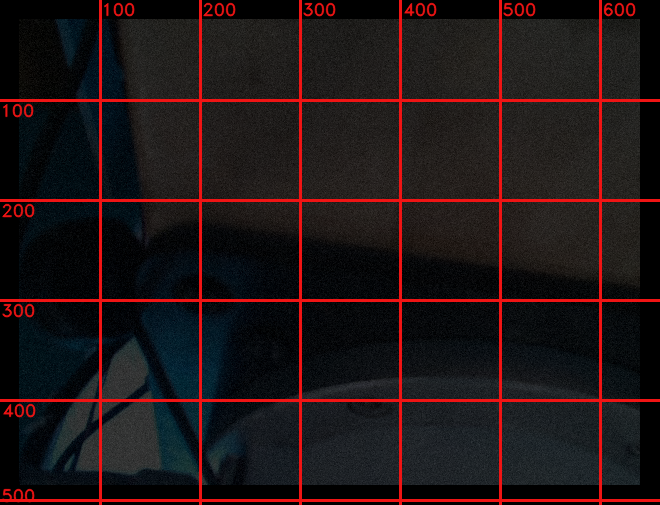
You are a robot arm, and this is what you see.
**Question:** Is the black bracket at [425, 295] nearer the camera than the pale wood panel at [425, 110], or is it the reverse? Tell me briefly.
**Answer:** The pale wood panel, by the look of it.

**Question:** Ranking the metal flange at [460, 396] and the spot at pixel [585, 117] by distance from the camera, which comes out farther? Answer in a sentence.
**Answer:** The metal flange at [460, 396] is more distant.

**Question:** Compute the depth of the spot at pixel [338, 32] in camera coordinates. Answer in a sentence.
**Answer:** Its depth is about 9.6 centimeters.

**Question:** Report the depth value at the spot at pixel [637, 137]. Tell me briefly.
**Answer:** Close to 10.3 centimeters.

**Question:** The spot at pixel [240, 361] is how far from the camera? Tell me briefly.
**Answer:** 14.6 centimeters or so.

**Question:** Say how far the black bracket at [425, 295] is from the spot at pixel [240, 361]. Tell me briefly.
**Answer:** Looks like 4.2 centimeters.

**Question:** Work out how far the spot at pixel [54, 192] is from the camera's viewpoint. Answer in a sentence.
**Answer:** The spot at pixel [54, 192] sits about 116.8 centimeters away.

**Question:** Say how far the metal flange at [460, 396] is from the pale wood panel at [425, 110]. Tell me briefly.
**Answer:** Close to 5.2 centimeters.

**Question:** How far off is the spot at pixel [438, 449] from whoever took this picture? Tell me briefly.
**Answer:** Depth: 14.0 centimeters.

